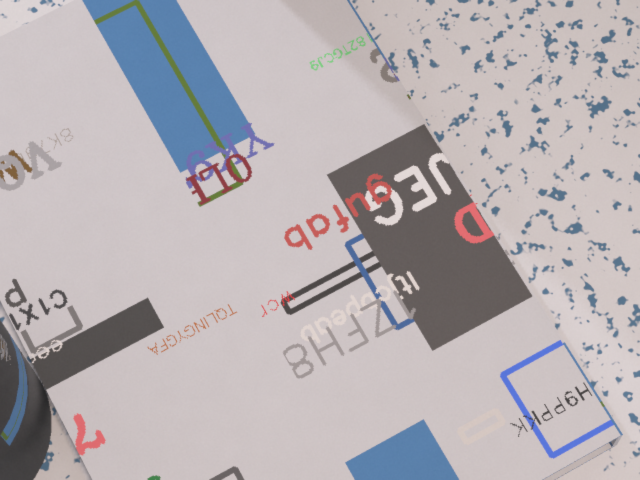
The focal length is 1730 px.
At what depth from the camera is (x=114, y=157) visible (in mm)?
565

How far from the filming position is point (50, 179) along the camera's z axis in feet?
1.85

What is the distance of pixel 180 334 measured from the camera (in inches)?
21.42

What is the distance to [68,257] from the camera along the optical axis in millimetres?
554

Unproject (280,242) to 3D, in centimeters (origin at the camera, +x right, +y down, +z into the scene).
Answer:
(-1.3, 0.1, 55.4)

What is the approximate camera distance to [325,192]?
0.56 metres

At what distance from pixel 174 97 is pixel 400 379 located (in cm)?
12.1

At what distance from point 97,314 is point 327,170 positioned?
0.09m

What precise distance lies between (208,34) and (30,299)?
108mm

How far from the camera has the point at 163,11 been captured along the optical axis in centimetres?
58.3

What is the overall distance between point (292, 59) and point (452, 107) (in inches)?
2.23

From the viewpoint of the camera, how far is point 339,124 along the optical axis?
0.57 meters

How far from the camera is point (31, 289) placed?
0.55 metres

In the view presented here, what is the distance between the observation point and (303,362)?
0.54 meters

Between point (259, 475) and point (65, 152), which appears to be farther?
point (65, 152)

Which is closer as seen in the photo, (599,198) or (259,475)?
(259,475)

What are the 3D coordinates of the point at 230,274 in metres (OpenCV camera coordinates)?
(-0.028, 0.011, 0.550)

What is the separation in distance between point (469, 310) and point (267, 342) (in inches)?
2.53

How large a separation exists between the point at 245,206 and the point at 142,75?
0.06m

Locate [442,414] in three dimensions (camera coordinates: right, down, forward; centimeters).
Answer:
(3.8, 5.4, 53.3)
